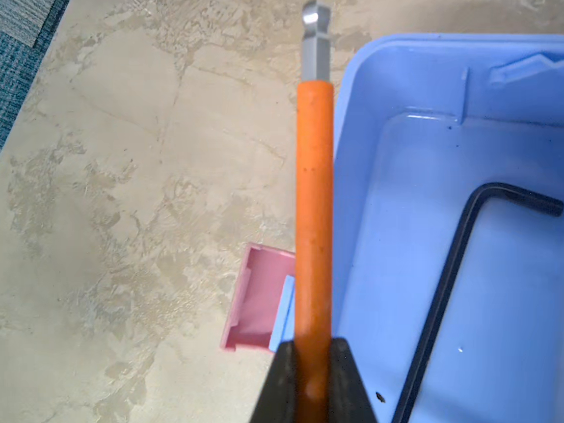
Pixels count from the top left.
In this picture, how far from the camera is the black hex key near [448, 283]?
It's roughly 7.4 in from the lens.
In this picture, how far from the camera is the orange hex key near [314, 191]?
It's roughly 3.4 in from the lens.
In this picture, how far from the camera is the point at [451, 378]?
It's roughly 7.2 in from the lens.
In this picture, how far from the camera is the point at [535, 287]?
It's roughly 6.7 in from the lens.
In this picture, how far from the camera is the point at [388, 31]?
It's roughly 9.1 in from the lens.
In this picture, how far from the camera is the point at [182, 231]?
It's roughly 11.4 in from the lens.
